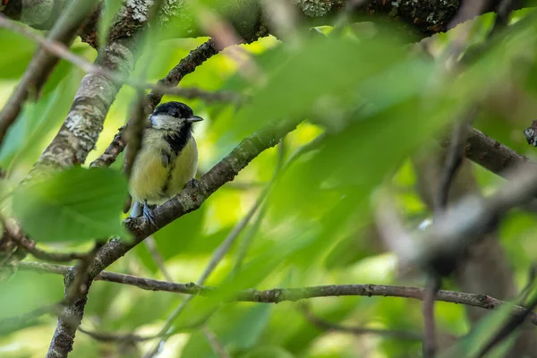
[INFO] depth to the thick tree branch near (162,220): 83 centimeters.
[INFO] 3D distance between the tree branch near (157,96) and the thin twig near (211,266): 20 centimeters.
[INFO] the thin twig near (211,266) depth from viewpoint: 91 centimeters.
